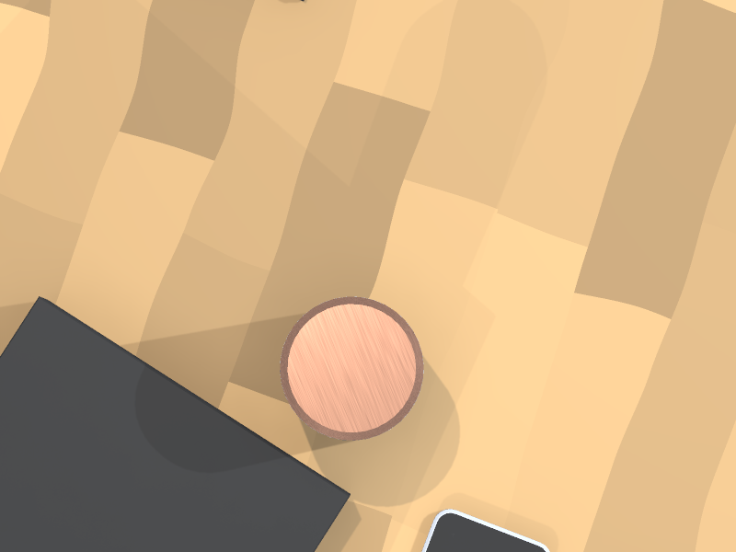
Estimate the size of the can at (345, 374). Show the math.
Actual size ~ 7.4 cm
Endpoints: (301, 419), (402, 317)
Size in the image = sqrt((402 - 301)**2 + (419 - 317)**2) = 144 px
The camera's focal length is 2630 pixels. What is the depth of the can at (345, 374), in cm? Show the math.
Distance = focal length * actual size / size in the image = 2630 * 7.4 / 144 = 135.2 cm
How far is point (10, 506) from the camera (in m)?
1.414
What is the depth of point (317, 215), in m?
1.463
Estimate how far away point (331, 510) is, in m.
1.414
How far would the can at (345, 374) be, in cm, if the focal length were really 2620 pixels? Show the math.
Distance = focal length * actual size / size in the image = 2620 * 7.4 / 144 = 134.6 cm
